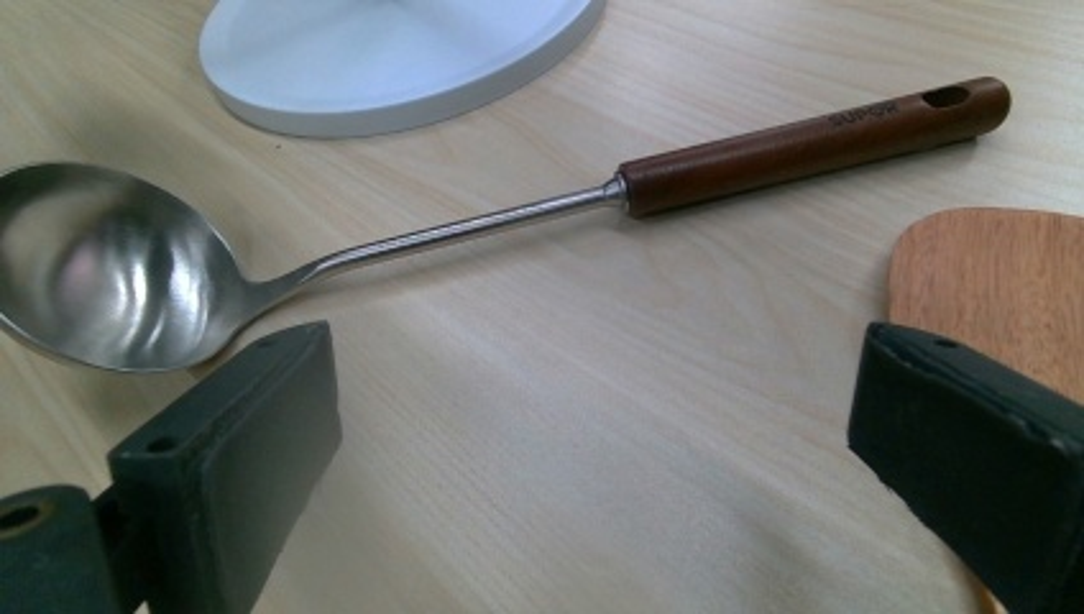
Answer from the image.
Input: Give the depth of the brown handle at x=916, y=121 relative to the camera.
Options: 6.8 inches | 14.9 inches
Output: 6.8 inches
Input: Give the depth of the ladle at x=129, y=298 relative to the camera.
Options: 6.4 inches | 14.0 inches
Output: 6.4 inches
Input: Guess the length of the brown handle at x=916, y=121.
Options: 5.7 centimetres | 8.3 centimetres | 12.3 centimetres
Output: 12.3 centimetres
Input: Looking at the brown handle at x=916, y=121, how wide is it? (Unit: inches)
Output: 0.7 inches
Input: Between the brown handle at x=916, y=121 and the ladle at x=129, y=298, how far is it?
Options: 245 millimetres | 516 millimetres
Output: 245 millimetres
